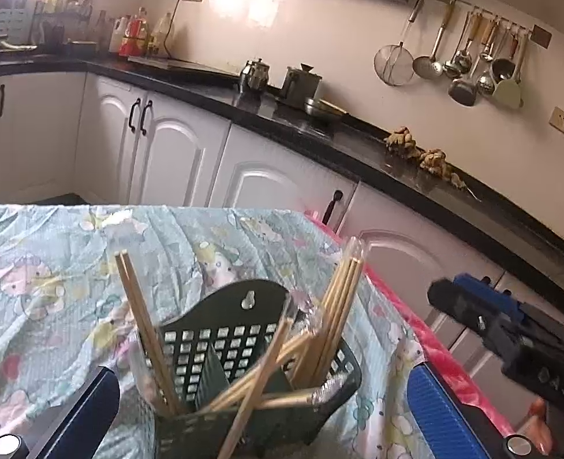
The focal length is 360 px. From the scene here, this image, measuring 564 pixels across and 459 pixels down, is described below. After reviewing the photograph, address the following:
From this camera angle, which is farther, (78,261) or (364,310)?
(364,310)

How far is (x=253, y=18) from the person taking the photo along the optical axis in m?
1.423

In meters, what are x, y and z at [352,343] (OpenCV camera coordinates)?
(0.103, 0.161, 0.485)

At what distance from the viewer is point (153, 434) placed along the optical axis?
203 mm

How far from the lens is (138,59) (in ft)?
4.002

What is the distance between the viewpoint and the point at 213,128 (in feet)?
3.216

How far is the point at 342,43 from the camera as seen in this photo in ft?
4.134

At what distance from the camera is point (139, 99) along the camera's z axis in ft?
3.659

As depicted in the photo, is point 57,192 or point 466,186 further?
point 57,192

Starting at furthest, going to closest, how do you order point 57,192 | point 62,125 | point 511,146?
point 57,192, point 62,125, point 511,146

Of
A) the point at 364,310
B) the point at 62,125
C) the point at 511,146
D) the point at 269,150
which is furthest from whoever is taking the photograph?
the point at 62,125

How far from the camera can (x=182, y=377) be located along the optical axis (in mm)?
285

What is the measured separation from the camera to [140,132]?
114.9cm

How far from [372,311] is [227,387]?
371 millimetres

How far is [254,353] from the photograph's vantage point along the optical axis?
30.6cm

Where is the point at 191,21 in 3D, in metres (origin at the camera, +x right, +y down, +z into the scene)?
(-0.444, -1.103, 1.591)

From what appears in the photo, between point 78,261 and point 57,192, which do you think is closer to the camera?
point 78,261

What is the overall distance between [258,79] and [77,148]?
86.0 cm

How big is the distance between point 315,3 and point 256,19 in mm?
295

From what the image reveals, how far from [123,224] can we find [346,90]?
1.053 meters

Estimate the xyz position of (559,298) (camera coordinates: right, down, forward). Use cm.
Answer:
(59.3, 11.9, 57.5)

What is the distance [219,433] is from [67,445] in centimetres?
19.4

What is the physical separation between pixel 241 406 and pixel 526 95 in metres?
1.294
